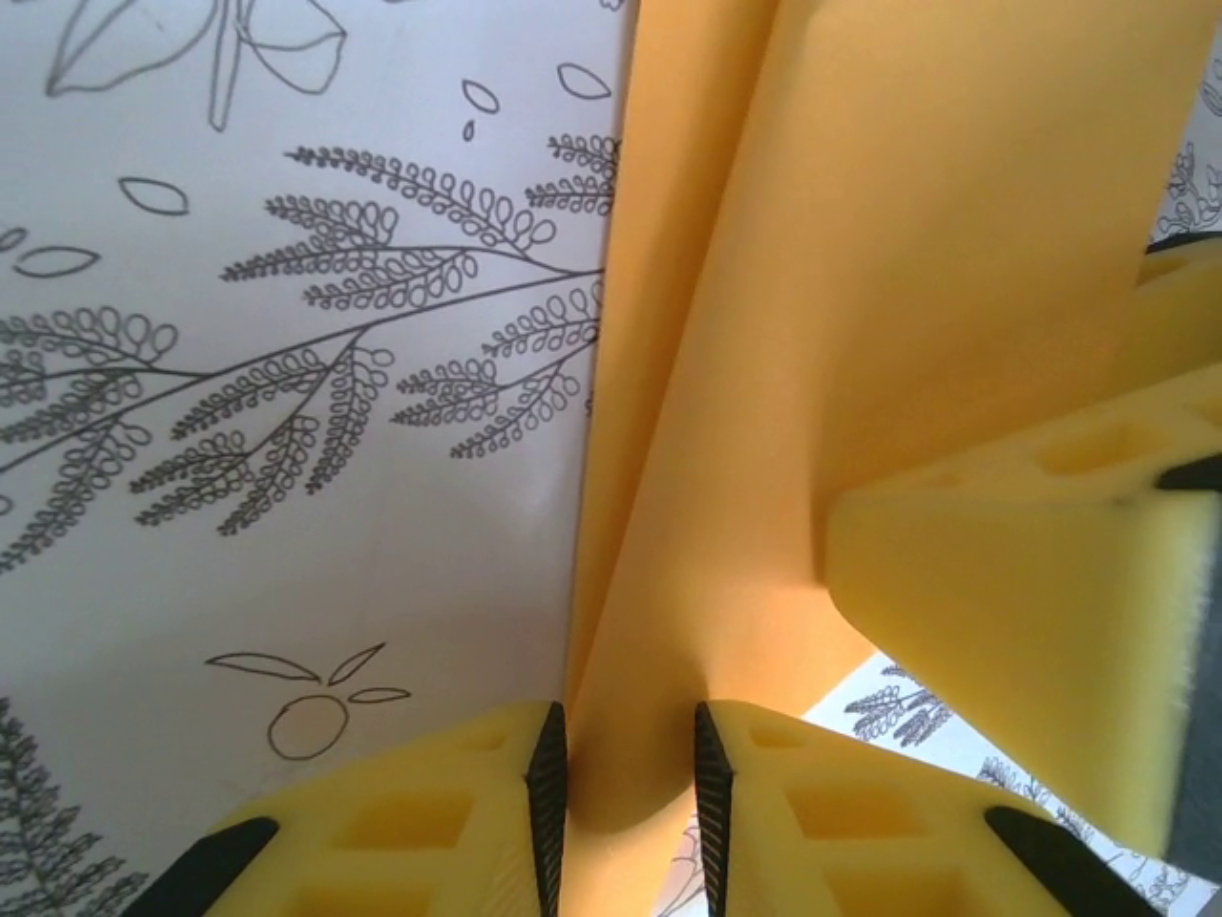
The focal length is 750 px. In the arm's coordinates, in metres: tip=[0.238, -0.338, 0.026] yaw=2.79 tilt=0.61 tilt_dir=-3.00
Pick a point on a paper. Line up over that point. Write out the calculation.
Paper: pixel (302, 228)
Spot straight below the gripper: (620, 722)
Offset right in the picture ~ -0.032 m
Offset up in the picture ~ 0.062 m
Picture right, in the arm's axes = (cos(yaw), sin(yaw)) = (cos(2.79), sin(2.79)) = (-0.939, 0.344)
Picture up, in the arm's axes = (-sin(yaw), cos(yaw)) = (-0.344, -0.939)
Move = offset right * picture right + offset up * picture up = -0.032 * (-0.939, 0.344) + 0.062 * (-0.344, -0.939) = (0.009, -0.069) m
New position = tip + move = (0.238, -0.338) + (0.009, -0.069) = (0.247, -0.407) m
Length of the move = sqrt(0.009**2 + (-0.069)**2) = 0.070 m
Lined up to begin with (within 0.02 m)? 0.070 >= 0.02, so no
